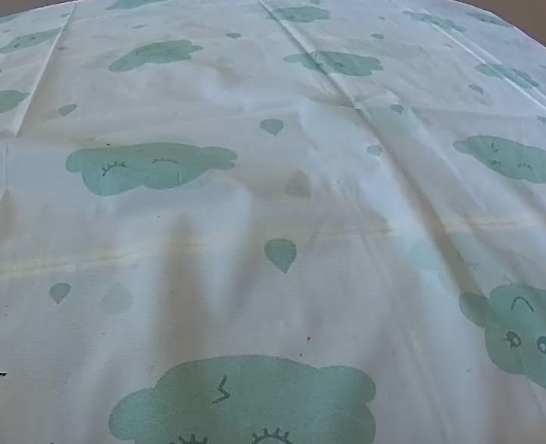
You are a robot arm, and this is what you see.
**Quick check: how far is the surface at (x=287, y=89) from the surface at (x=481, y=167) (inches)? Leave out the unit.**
4.5

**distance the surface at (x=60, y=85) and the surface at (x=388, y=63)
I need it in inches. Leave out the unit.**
8.6

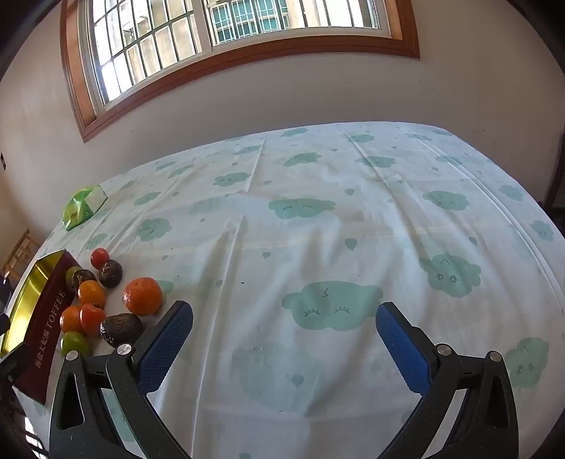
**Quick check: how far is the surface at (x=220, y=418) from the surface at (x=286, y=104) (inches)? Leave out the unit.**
31.1

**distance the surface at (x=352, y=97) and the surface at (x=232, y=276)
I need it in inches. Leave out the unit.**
28.6

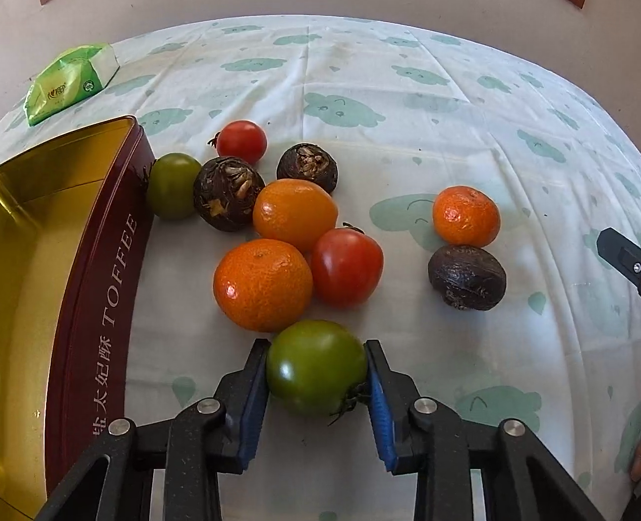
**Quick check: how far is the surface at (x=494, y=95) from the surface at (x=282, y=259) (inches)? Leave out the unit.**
13.6

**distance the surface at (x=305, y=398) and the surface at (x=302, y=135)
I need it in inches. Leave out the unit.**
7.0

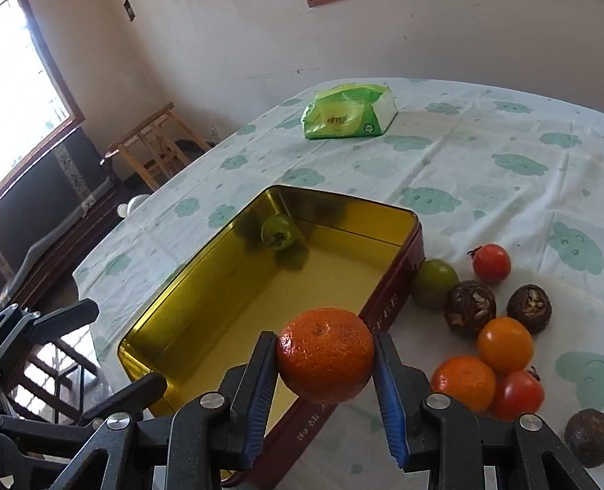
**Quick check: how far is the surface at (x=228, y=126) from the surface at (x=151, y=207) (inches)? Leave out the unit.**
59.7

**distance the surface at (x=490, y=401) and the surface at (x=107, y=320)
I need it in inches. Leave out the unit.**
16.8

